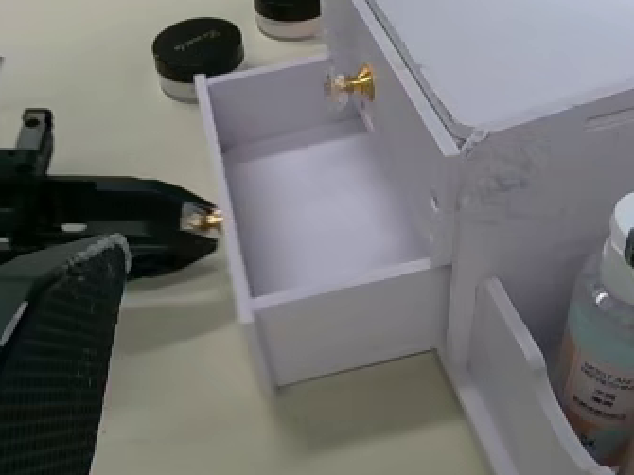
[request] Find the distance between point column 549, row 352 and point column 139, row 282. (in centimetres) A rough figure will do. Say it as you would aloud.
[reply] eighteen centimetres
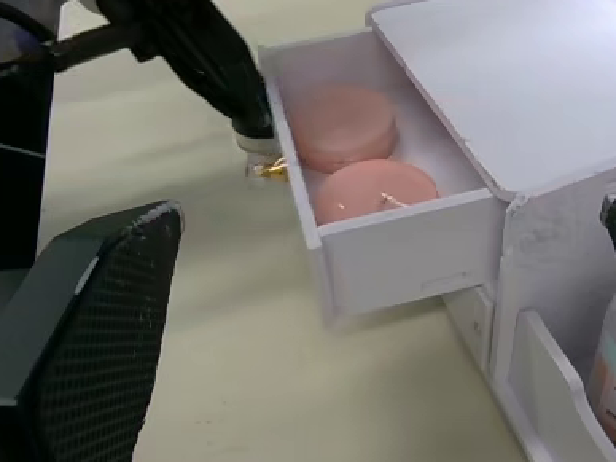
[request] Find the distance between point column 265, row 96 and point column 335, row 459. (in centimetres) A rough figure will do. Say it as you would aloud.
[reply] seventeen centimetres
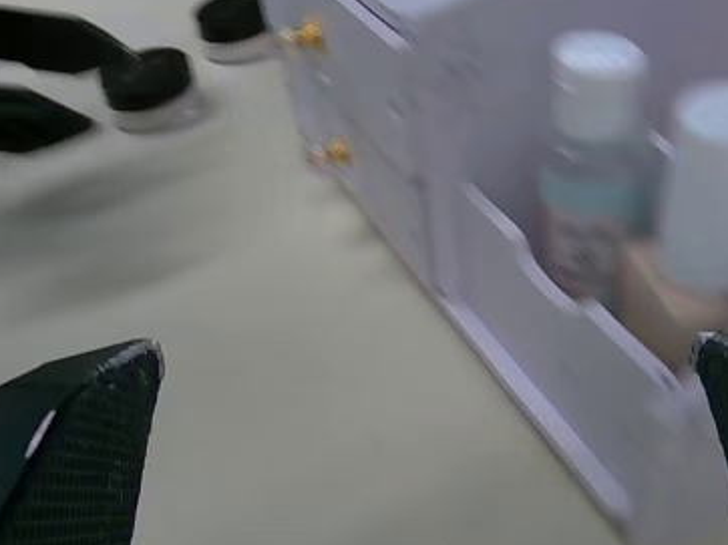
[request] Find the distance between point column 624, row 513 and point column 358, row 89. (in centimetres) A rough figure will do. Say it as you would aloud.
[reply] sixteen centimetres
